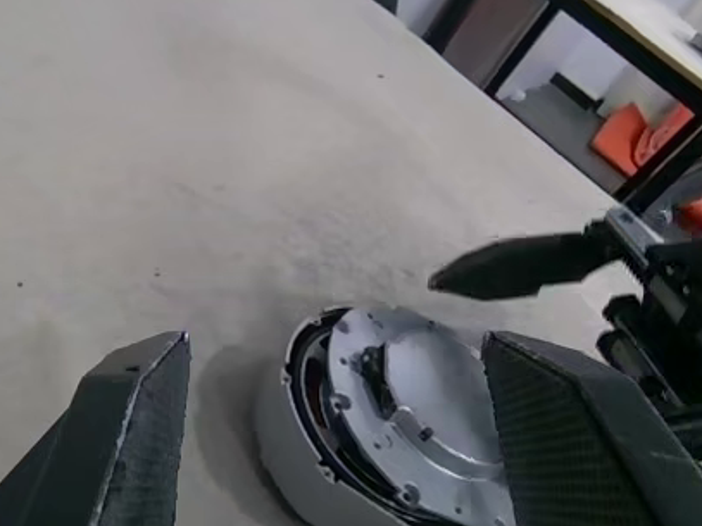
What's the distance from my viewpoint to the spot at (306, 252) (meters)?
It's 0.250 meters away.

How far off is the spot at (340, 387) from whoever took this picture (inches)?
6.7 inches.

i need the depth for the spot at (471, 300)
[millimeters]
284 millimeters.

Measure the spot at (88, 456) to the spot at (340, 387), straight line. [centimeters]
It comes to 10.8 centimeters.

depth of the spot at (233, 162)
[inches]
The spot at (233, 162) sits about 10.7 inches away.

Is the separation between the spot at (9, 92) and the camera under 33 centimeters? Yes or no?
yes

